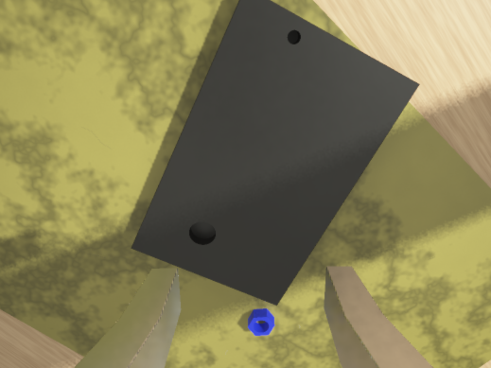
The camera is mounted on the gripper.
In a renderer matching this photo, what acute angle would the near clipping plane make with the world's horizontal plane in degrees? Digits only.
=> 23
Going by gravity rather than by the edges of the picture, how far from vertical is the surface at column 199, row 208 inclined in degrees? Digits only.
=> 90
